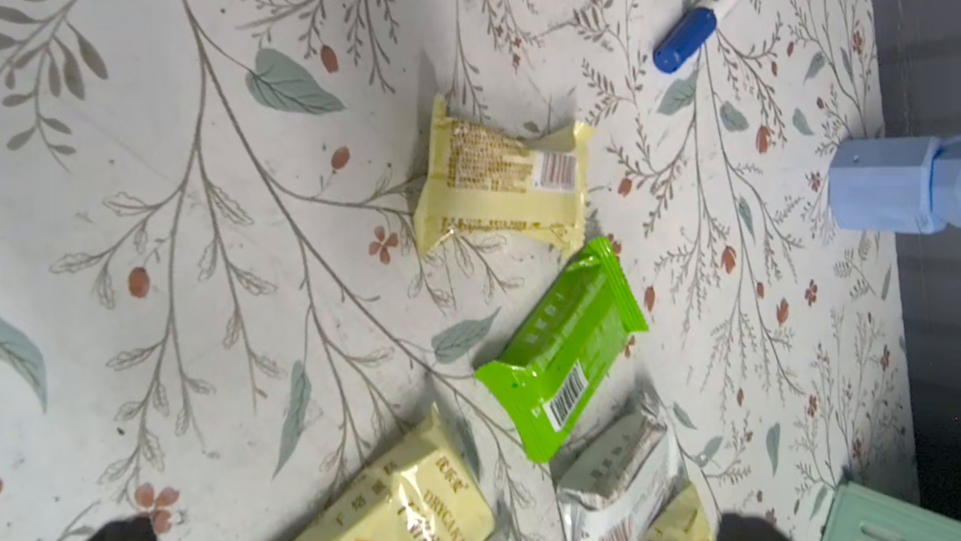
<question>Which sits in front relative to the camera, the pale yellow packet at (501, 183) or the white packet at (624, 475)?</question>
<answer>pale yellow packet</answer>
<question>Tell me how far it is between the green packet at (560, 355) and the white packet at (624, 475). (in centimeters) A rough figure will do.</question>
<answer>6</answer>
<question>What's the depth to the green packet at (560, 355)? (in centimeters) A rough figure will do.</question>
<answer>24</answer>
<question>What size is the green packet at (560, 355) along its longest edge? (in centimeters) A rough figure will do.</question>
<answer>8</answer>
